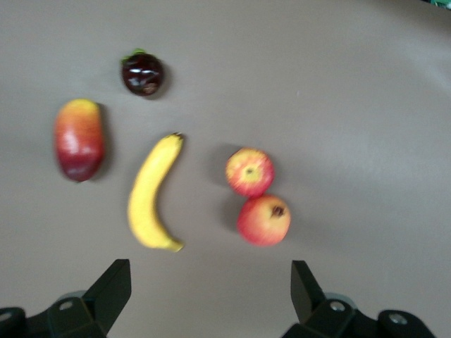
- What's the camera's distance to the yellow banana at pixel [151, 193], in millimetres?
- 413mm
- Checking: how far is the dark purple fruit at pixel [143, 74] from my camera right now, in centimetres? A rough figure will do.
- 37cm
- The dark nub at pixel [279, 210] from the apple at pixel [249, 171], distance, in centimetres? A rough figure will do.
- 7cm
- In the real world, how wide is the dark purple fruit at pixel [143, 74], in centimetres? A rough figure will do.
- 6cm
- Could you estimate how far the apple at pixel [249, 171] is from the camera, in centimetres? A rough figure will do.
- 38cm
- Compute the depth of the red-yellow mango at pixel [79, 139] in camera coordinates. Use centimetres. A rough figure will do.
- 38cm
